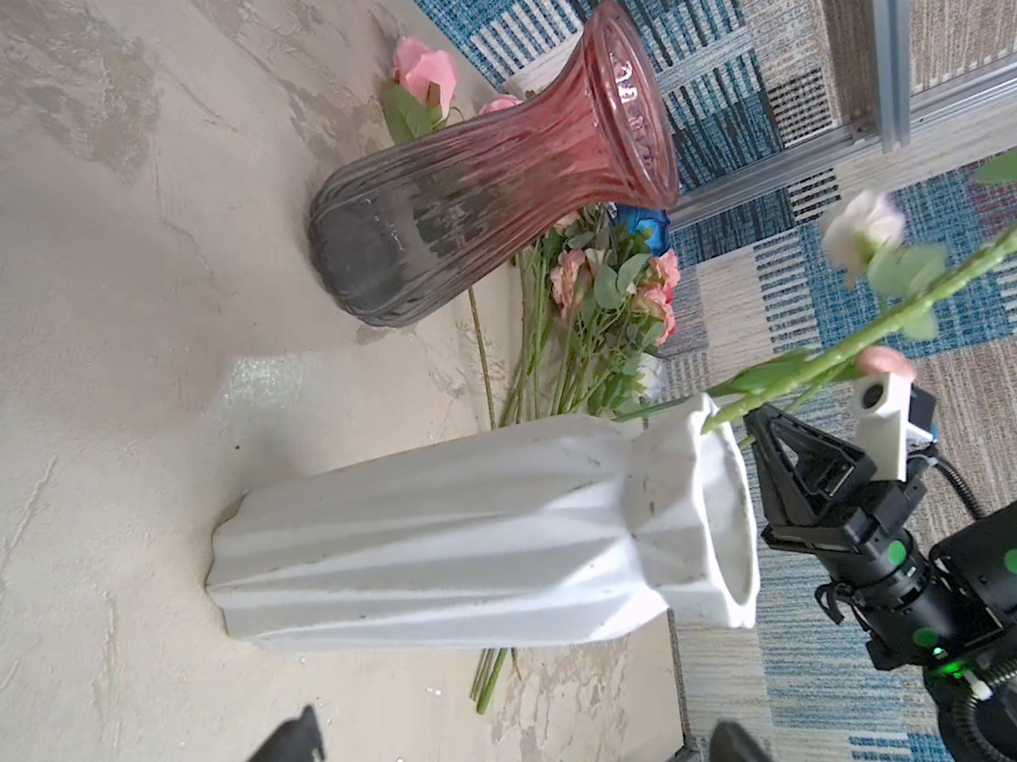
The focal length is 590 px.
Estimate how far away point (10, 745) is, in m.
0.21
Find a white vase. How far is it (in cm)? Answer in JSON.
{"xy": [538, 534], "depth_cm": 19.0}
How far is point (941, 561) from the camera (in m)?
0.41
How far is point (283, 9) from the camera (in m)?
0.41
